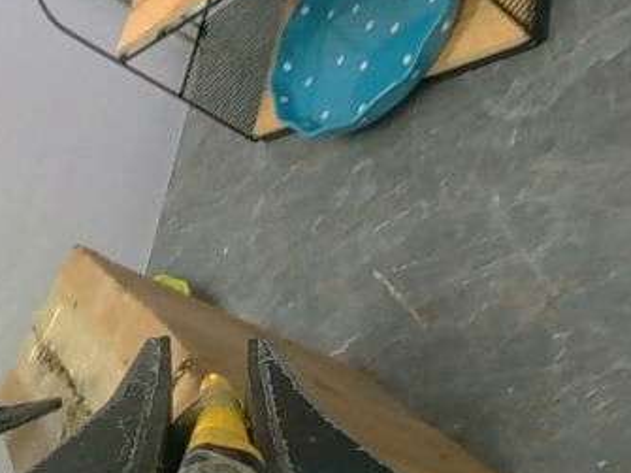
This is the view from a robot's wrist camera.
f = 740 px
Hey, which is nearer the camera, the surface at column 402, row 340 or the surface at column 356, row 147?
surface at column 402, row 340
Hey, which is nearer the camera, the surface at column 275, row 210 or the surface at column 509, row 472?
surface at column 509, row 472
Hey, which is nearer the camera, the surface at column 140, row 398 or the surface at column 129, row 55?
surface at column 140, row 398
